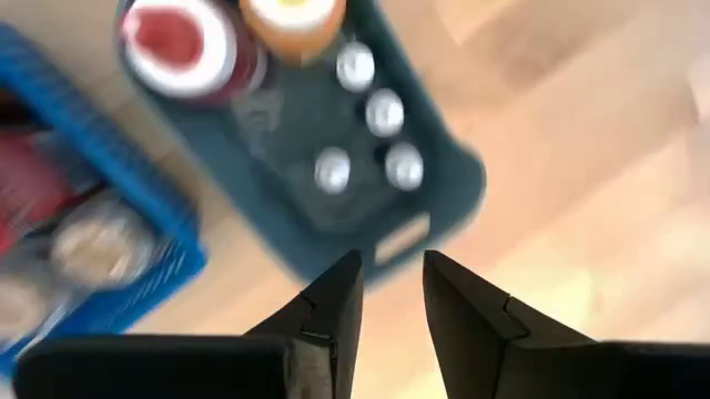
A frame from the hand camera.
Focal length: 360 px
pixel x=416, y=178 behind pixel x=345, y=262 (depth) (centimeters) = 8.3
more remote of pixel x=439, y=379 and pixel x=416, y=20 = pixel x=439, y=379
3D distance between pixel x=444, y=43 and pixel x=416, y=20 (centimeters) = 2.1
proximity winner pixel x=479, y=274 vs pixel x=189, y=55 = pixel x=189, y=55
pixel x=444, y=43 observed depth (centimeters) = 20.5
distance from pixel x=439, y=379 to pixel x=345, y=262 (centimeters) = 23.0
